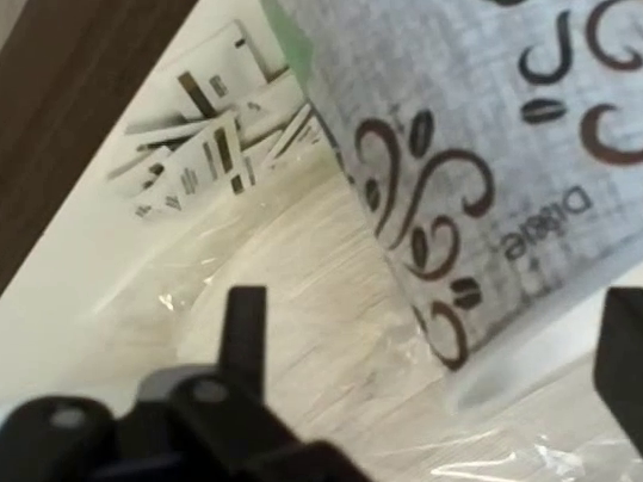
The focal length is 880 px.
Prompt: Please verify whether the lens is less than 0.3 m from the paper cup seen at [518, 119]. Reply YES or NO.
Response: YES

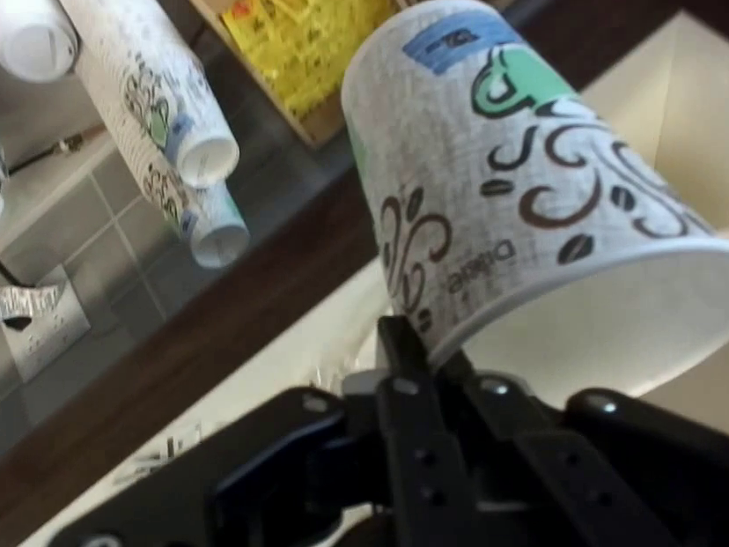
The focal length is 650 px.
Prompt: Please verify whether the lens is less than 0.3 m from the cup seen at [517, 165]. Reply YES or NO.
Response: YES

